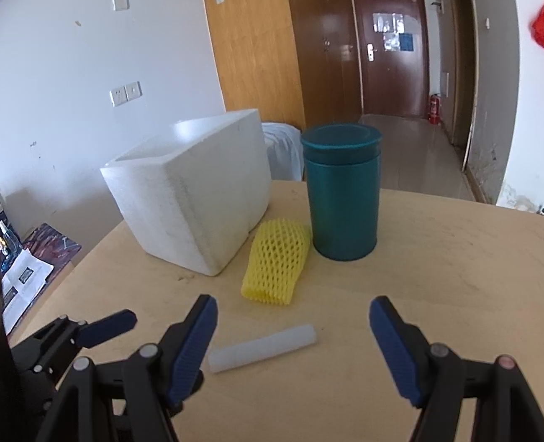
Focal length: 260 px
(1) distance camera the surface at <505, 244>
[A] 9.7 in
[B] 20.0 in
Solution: A
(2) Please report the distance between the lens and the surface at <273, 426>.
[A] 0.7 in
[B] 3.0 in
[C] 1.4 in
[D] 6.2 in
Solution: D
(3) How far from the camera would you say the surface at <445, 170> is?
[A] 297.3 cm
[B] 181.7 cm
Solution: B
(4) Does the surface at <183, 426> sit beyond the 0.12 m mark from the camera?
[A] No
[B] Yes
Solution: B
